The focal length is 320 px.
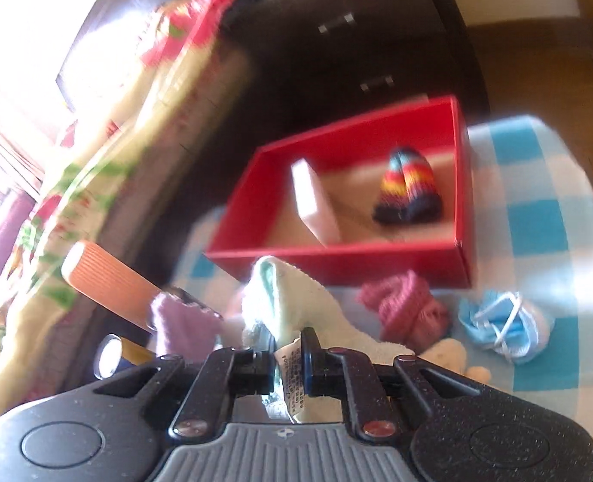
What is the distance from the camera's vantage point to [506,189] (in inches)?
10.38

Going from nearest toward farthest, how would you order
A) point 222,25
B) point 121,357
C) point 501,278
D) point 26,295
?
point 501,278
point 121,357
point 26,295
point 222,25

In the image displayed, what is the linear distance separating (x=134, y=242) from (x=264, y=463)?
0.567 metres

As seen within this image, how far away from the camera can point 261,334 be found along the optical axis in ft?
0.379

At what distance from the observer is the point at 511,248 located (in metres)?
0.233

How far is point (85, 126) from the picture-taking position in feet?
3.578

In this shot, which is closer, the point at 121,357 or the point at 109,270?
the point at 121,357

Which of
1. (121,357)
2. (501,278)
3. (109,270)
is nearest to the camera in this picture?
(501,278)

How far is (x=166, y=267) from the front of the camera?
0.550 meters

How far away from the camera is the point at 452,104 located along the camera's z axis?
0.276m

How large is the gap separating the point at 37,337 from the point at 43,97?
2.427m

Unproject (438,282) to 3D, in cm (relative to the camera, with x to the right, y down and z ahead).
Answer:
(11.8, 3.3, 24.5)

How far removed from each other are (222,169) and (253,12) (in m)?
0.418

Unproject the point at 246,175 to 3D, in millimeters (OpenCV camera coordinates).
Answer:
(-67, -90, 430)

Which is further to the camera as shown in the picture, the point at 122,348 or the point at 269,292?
the point at 122,348

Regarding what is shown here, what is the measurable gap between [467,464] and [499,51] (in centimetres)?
120.5

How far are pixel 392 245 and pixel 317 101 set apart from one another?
0.738 metres

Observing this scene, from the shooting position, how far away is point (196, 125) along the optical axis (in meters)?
0.643

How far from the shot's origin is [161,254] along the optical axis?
0.552 meters

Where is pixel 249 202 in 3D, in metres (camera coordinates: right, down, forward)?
(-0.063, -0.053, 0.427)

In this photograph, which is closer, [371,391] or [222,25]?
[371,391]

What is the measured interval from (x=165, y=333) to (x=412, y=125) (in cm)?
32.0

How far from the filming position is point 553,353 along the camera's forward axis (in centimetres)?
16.8
